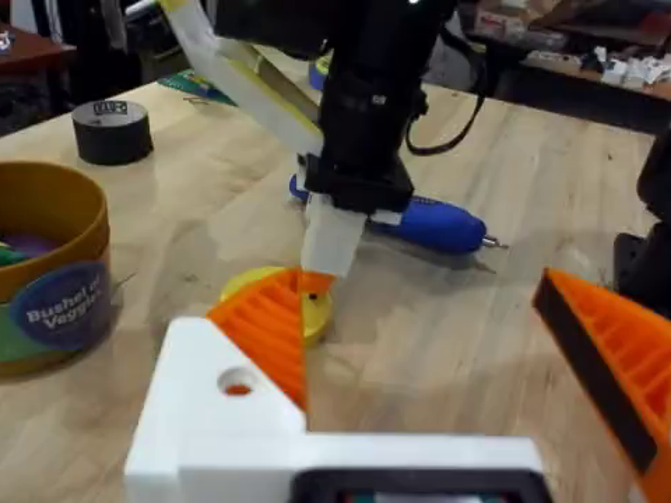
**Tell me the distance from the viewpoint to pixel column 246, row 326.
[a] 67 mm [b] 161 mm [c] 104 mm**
b

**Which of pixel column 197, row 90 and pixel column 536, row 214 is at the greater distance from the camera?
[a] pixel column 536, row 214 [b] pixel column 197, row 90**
b

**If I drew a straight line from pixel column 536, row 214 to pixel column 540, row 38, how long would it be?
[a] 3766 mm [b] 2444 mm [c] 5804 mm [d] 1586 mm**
d

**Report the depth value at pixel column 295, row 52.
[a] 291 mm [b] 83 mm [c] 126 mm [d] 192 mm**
a

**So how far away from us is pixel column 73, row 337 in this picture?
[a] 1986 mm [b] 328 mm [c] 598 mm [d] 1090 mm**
b

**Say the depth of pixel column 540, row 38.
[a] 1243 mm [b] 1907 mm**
b

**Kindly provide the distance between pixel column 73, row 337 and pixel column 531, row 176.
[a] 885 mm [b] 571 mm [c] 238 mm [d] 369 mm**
b

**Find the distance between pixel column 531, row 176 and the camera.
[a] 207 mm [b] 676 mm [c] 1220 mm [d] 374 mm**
b

